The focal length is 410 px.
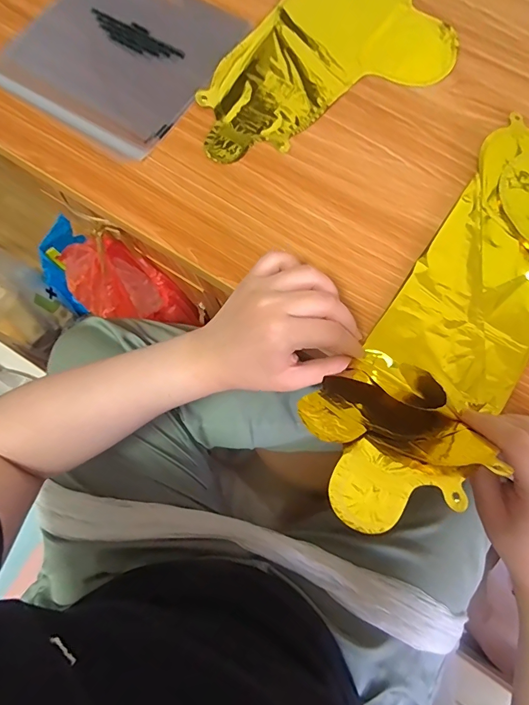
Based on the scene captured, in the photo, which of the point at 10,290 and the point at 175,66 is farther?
the point at 10,290

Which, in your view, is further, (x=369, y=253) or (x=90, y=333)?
(x=90, y=333)

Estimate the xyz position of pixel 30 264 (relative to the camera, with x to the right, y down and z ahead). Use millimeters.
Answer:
(-650, -245, 1262)

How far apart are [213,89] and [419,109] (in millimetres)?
201

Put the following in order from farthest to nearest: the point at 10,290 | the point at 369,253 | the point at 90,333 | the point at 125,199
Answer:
1. the point at 10,290
2. the point at 90,333
3. the point at 125,199
4. the point at 369,253

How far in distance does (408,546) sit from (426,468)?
30.4cm

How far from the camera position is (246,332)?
0.997 feet

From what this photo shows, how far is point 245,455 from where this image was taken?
1.008m

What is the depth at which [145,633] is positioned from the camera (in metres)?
0.294

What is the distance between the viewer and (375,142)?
15.29 inches

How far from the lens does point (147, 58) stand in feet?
1.442

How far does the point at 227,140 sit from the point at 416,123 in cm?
18.3

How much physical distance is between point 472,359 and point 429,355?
3.5cm

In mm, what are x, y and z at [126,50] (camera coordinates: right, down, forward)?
(-135, -304, 446)

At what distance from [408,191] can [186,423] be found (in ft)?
1.205

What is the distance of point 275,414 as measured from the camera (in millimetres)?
530

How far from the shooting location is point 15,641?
0.768 ft

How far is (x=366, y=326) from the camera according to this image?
0.335 meters

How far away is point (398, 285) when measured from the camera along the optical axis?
1.123 feet

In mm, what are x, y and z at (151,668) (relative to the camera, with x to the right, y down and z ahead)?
(-72, 208, 269)

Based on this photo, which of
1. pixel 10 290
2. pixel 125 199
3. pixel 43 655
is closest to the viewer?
pixel 43 655

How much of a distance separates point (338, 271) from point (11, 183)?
142.3 cm

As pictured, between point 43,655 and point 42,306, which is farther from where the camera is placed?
point 42,306
